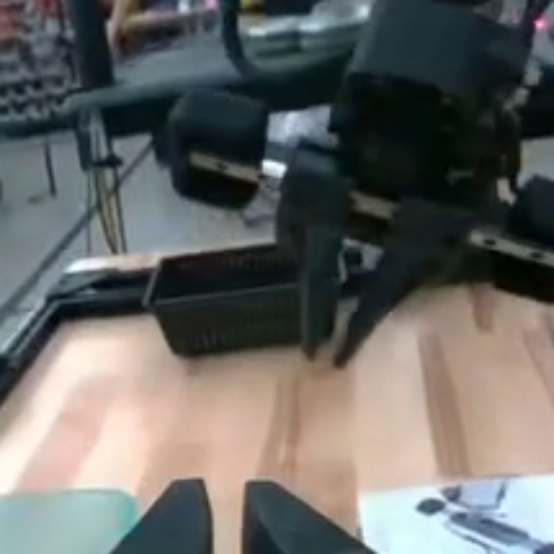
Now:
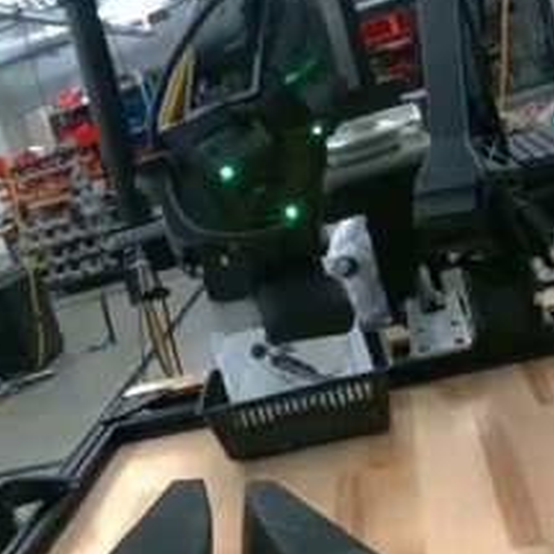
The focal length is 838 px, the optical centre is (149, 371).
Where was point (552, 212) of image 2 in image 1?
[521, 130]
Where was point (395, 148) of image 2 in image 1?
[368, 39]
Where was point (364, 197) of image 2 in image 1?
[328, 89]
